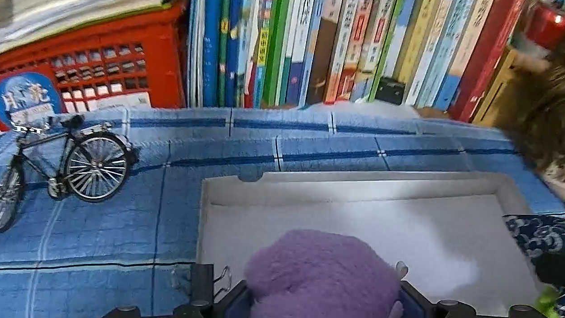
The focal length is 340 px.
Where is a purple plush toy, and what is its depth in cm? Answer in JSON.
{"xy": [324, 301], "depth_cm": 12.3}
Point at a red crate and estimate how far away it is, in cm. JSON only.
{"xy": [82, 71], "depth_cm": 23.1}
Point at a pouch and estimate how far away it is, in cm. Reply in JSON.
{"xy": [549, 238], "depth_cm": 17.7}
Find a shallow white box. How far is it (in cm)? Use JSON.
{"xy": [356, 184], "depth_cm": 27.5}
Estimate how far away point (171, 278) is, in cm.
21.7
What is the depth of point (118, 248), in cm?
22.1
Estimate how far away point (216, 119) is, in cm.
30.9
